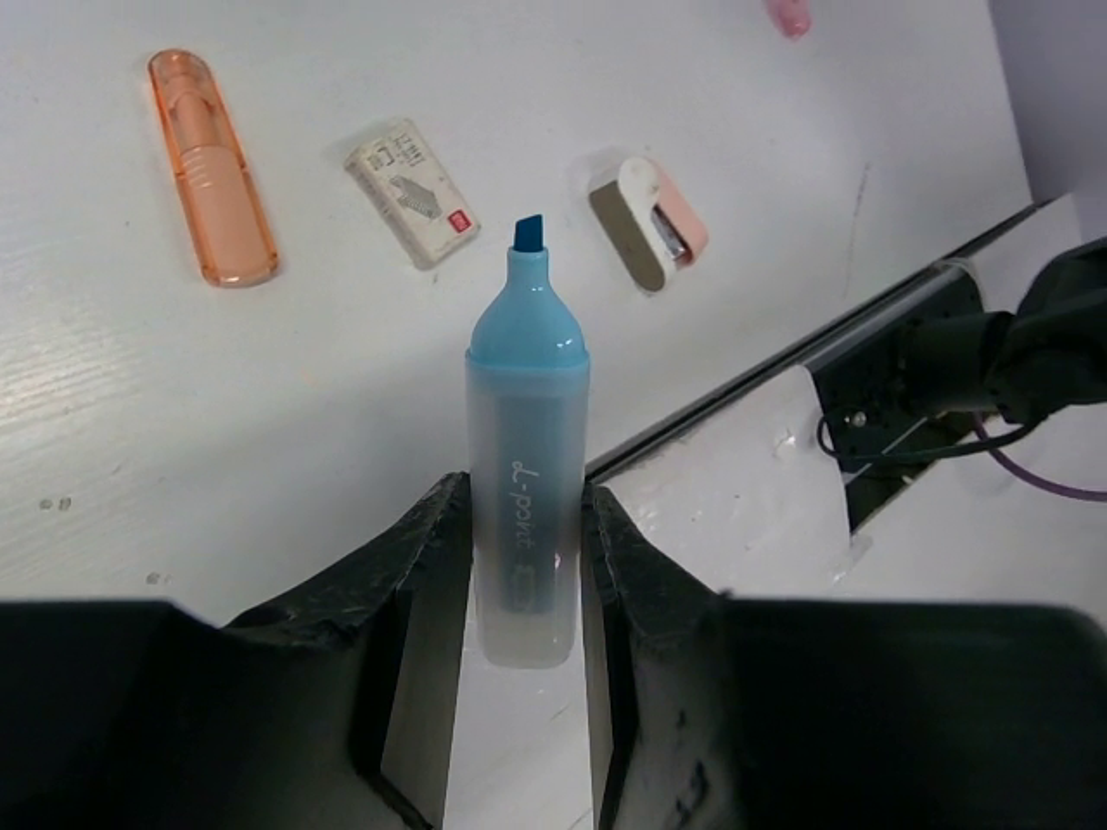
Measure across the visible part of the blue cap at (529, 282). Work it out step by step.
Actual size ≈ 2.6 cm
Opposite edges: (529, 218), (529, 367)
Size in the image = 367 − 218 = 149 px
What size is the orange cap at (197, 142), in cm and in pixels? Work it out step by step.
Actual size ≈ 8.8 cm
Opposite edges: (166, 50), (247, 285)
Size in the image = √((247 − 166)² + (285 − 50)²) = 249 px
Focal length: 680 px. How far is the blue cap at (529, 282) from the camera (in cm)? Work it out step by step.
Depth = focal length × actual size / size in the image = 680 × 2.6 / 149 = 11.9 cm
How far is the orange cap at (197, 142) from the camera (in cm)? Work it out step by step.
Depth = focal length × actual size / size in the image = 680 × 8.8 / 249 = 24.0 cm
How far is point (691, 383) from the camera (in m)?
0.376
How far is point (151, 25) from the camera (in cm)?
24.6
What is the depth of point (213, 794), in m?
0.043
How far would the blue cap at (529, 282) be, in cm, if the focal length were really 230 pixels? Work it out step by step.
Depth = focal length × actual size / size in the image = 230 × 2.6 / 149 = 4.0 cm
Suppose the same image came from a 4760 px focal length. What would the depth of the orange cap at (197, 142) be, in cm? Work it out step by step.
Depth = focal length × actual size / size in the image = 4760 × 8.8 / 249 = 168.2 cm
